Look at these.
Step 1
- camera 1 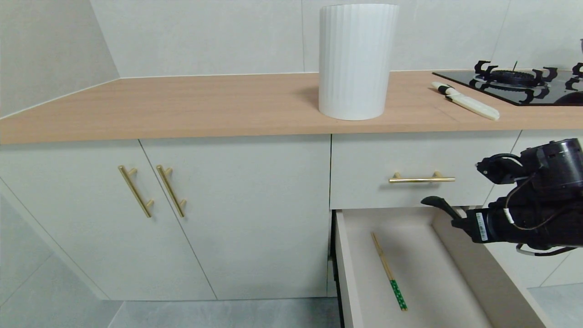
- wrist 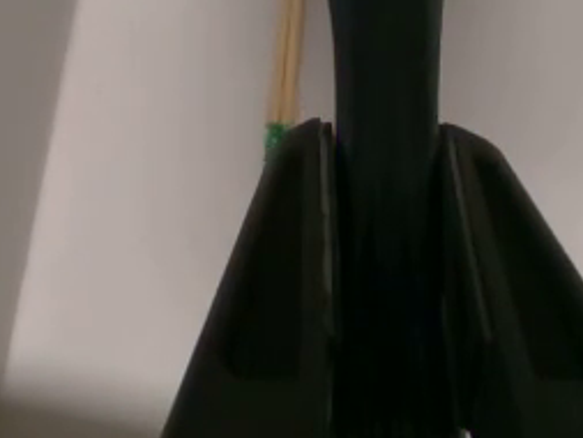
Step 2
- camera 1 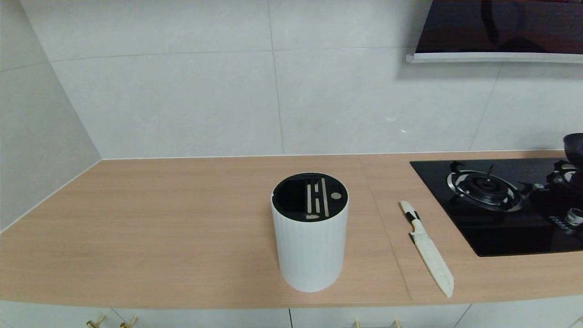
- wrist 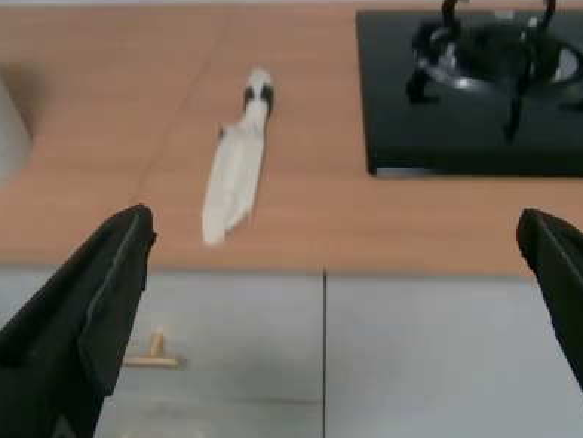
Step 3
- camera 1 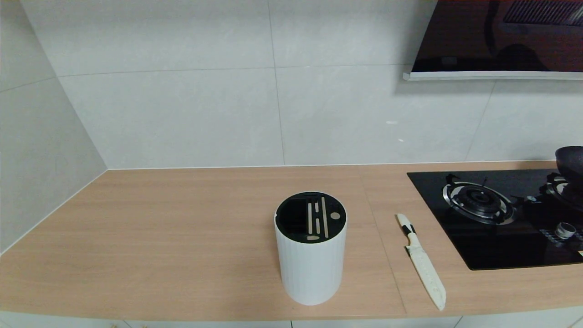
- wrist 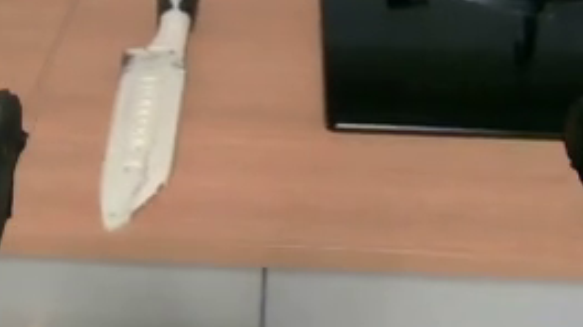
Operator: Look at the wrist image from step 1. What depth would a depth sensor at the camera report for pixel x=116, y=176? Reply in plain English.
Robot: Seen from the camera, pixel x=116, y=176 lies at a depth of 432 millimetres.
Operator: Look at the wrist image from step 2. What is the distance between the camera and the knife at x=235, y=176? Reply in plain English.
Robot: The knife at x=235, y=176 has a depth from the camera of 418 millimetres.
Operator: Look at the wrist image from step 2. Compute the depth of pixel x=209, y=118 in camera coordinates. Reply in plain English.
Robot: The distance between the camera and pixel x=209, y=118 comes out to 521 millimetres.
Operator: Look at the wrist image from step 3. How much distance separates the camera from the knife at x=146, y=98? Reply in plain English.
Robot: The z-distance from the camera to the knife at x=146, y=98 is 460 millimetres.
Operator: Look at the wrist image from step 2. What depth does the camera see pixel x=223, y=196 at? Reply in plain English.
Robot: From where the picture was taken, pixel x=223, y=196 is about 400 millimetres away.
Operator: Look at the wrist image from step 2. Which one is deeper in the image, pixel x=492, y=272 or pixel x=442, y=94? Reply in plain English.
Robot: Measured from the camera, the farther of pixel x=442, y=94 and pixel x=492, y=272 is pixel x=442, y=94.
